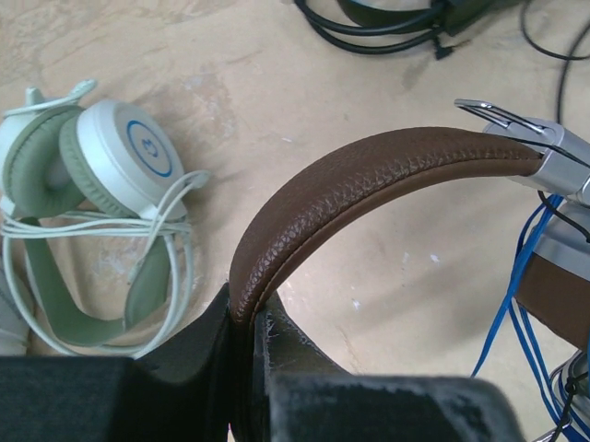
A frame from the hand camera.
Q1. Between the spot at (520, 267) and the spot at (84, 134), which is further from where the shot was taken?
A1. the spot at (84, 134)

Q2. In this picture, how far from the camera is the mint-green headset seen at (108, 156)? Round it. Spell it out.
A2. twenty-six centimetres

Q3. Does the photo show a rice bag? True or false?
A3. false

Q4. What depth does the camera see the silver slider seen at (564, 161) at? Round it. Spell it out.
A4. eleven centimetres

